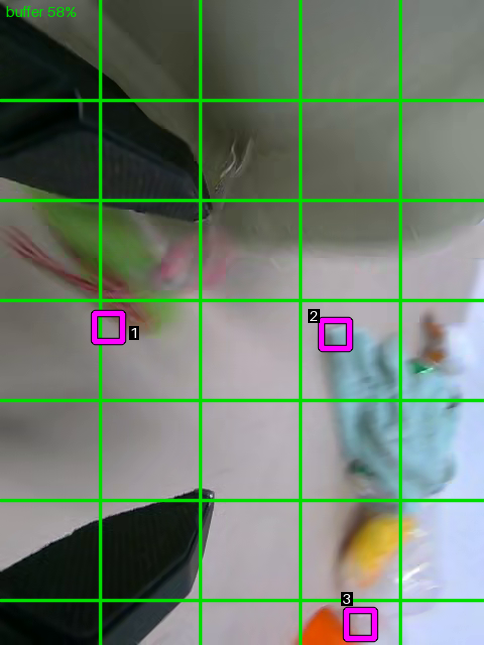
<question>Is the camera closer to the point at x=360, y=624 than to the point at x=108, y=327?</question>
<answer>no</answer>
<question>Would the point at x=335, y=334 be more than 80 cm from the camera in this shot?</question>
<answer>no</answer>
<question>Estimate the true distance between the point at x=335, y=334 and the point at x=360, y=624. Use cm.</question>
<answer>~33.7 cm</answer>
